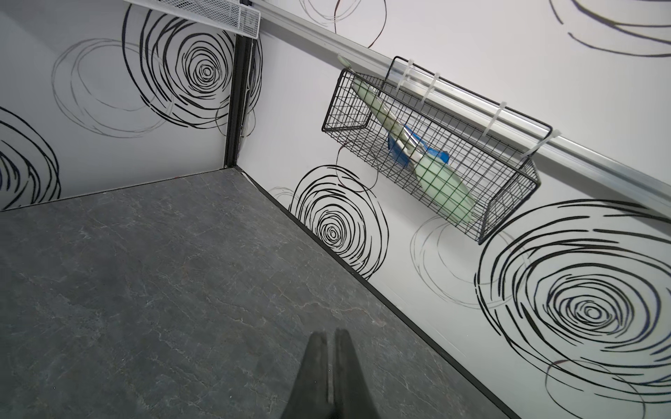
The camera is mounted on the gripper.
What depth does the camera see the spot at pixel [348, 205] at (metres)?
0.609
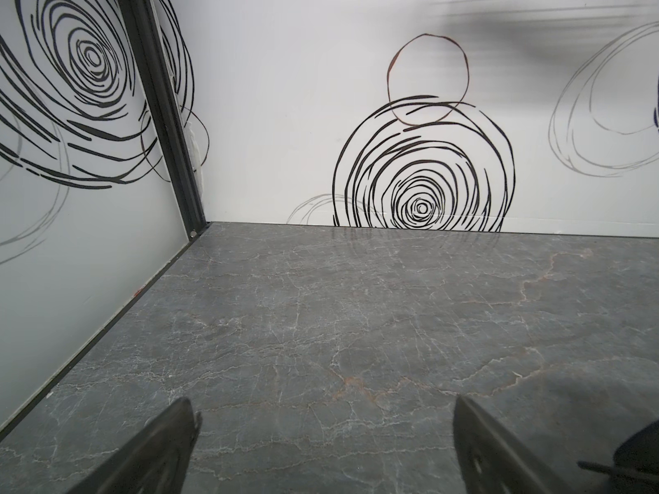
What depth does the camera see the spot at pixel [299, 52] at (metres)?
0.426
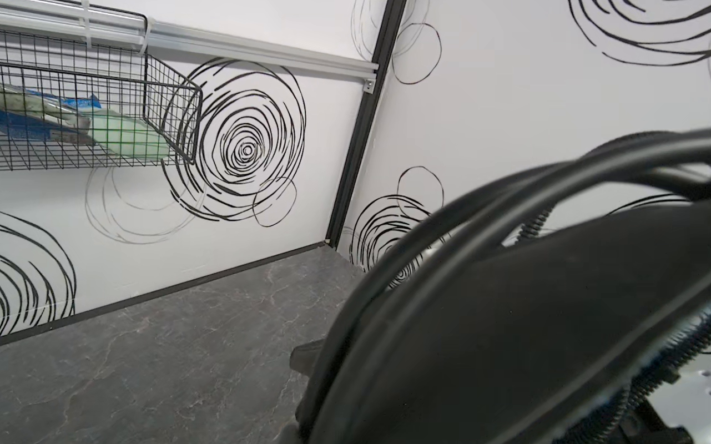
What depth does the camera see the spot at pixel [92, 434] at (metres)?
0.417
